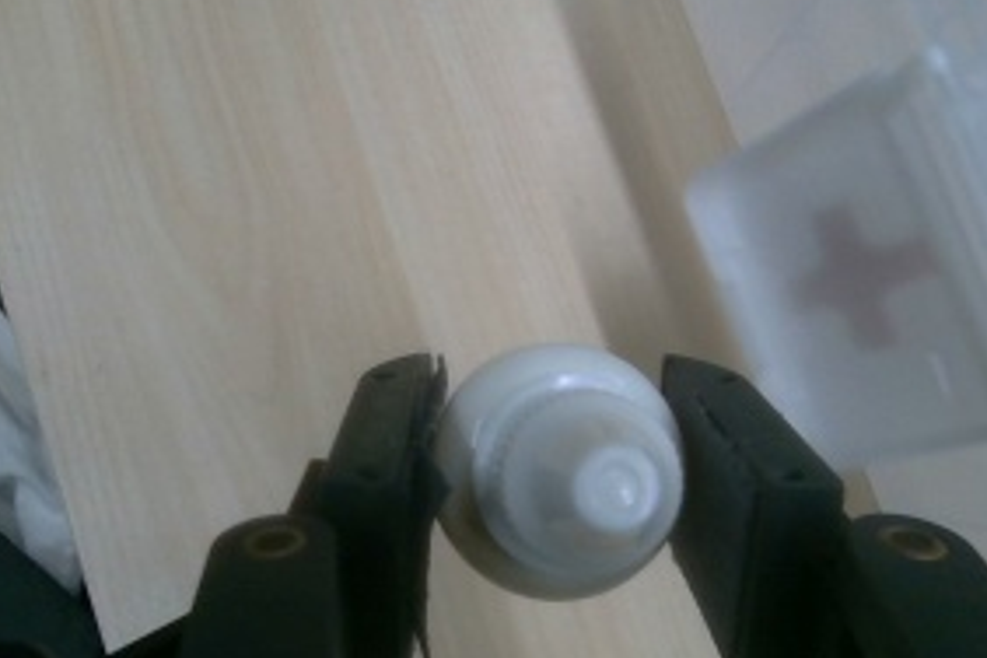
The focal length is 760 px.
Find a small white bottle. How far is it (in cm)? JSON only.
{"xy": [558, 491], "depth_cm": 7.7}
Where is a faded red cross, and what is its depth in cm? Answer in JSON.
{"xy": [855, 274], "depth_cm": 15.0}
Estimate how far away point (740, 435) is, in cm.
8.3
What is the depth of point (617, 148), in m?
0.22
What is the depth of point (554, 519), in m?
0.08
